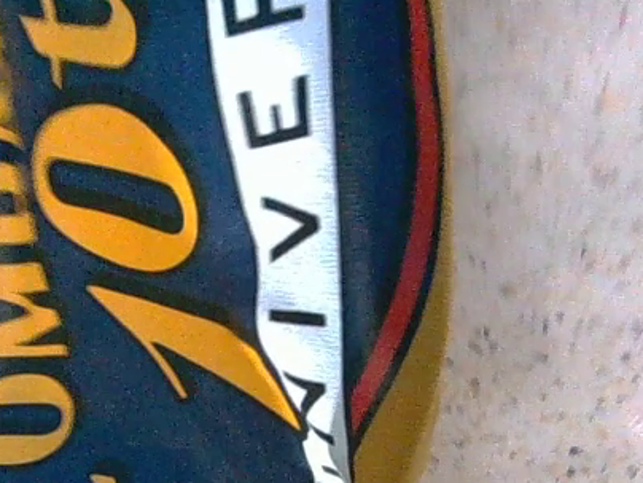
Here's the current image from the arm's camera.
- depth of the spot at pixel (502, 45)
Reply in plain English.
- I'd say 14 cm.
- How long would a straight line from the spot at pixel (462, 121) to the spot at pixel (21, 225) be? Reply in plain English.
- It comes to 10 cm.
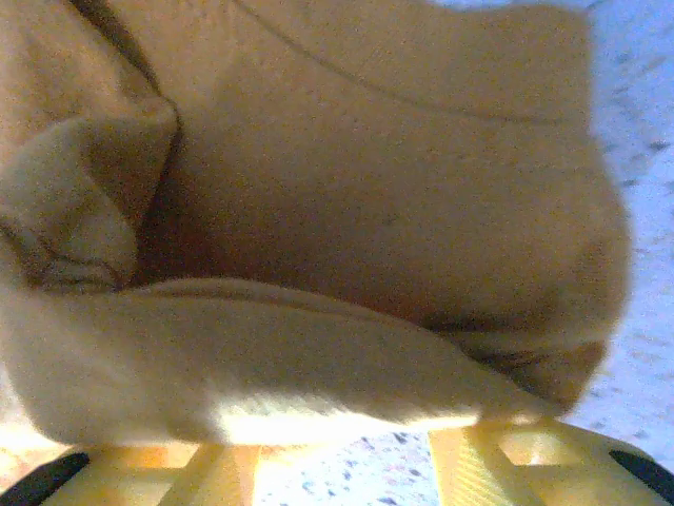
- depth of the spot at pixel (65, 368)
Reply in plain English.
- I'd say 6 cm.
- How long would a straight line from the spot at pixel (159, 275) to the spot at pixel (166, 310) be? Reply in plain English.
- It comes to 3 cm.
